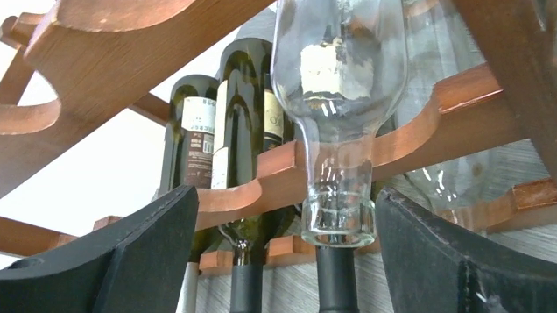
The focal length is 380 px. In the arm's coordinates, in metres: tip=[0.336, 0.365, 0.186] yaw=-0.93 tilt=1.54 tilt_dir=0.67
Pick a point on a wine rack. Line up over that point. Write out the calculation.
Wine rack: pixel (102, 46)
Going straight down, the gripper lands at: (299, 205)
Offset right in the picture ≈ -0.005 m
Offset up in the picture ≈ 0.020 m
Picture right, in the arm's axes = (cos(yaw), sin(yaw)) = (cos(-0.93), sin(-0.93)) = (0.598, -0.802)
Picture up, in the arm's axes = (-sin(yaw), cos(yaw)) = (0.802, 0.598)
Move = offset right × picture right + offset up × picture up = -0.005 × (0.598, -0.802) + 0.020 × (0.802, 0.598) = (0.013, 0.016) m
New position = tip + move = (0.336, 0.365) + (0.013, 0.016) = (0.349, 0.381) m
Length of the move = √(0.013² + 0.016²) = 0.021 m
Lined up before moving (within 0.02 m)? 0.021 ≥ 0.02, so no
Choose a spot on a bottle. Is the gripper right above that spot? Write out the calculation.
Bottle: pixel (190, 124)
Going straight down, the gripper lands at: (299, 205)
Offset right in the picture ≈ -0.213 m
Offset up in the picture ≈ 0.211 m
Picture right, in the arm's axes = (cos(yaw), sin(yaw)) = (cos(-0.93), sin(-0.93)) = (0.598, -0.802)
Picture up, in the arm's axes = (-sin(yaw), cos(yaw)) = (0.802, 0.598)
Move = offset right × picture right + offset up × picture up = -0.213 × (0.598, -0.802) + 0.211 × (0.802, 0.598) = (0.042, 0.297) m
New position = tip + move = (0.336, 0.365) + (0.042, 0.297) = (0.378, 0.662) m
Length of the move = √(0.042² + 0.297²) = 0.300 m
Lined up (within 0.02 m)? 0.300 ≥ 0.02, so no
